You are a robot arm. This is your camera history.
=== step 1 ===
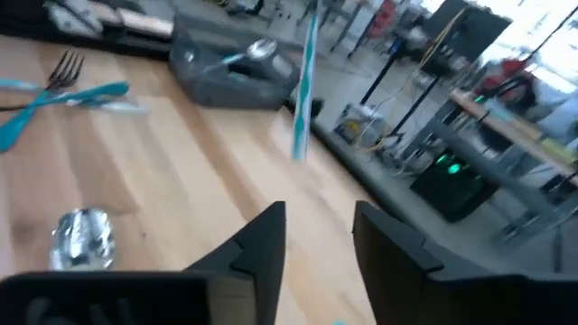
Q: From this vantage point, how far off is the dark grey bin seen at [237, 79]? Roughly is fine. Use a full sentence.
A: From where the picture was taken, the dark grey bin seen at [237, 79] is about 0.4m away.
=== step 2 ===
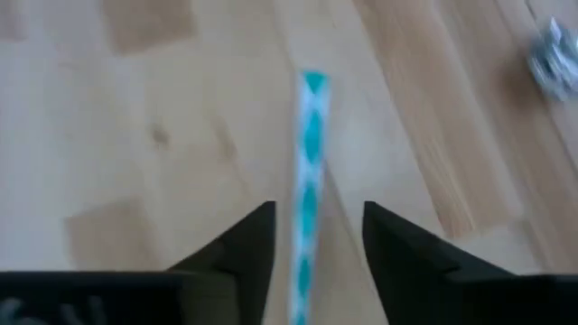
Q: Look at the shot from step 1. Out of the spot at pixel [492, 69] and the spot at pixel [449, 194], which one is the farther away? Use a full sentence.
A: Given the spot at pixel [492, 69] and the spot at pixel [449, 194], the farther one from the lens is the spot at pixel [492, 69].
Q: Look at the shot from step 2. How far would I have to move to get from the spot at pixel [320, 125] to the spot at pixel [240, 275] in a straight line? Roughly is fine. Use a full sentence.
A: A straight line from the spot at pixel [320, 125] to the spot at pixel [240, 275] would be 0.1m long.
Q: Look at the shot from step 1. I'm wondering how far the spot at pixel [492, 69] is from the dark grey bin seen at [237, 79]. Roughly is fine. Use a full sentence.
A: Measured point to point, the dark grey bin seen at [237, 79] and the spot at pixel [492, 69] are 3.2m apart.
